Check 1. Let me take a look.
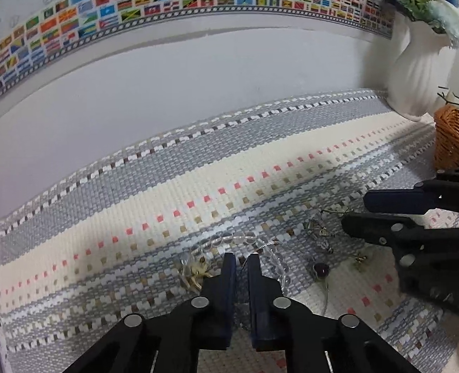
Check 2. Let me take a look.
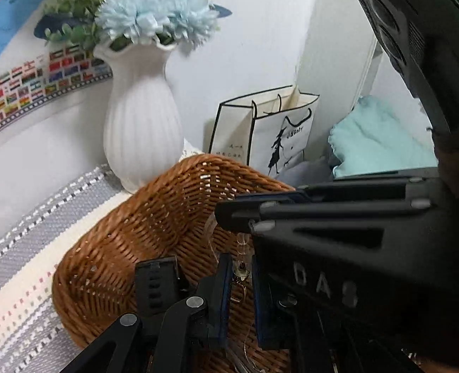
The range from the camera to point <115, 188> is 0.248 m.
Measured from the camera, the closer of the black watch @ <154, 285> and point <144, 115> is the black watch @ <154, 285>.
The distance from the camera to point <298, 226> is 0.066 m.
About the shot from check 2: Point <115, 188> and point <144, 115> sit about 0.113 m from each other.
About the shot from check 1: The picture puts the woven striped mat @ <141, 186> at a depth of 0.169 m.
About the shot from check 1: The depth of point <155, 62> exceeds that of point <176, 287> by 0.058 m.
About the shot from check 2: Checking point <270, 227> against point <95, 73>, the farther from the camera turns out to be point <95, 73>.
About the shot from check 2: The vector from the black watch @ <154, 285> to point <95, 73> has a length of 0.248 m.
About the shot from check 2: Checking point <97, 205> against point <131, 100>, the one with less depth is point <131, 100>.
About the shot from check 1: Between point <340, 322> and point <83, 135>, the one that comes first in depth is point <340, 322>.
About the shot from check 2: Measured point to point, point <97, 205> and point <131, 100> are 0.131 m apart.
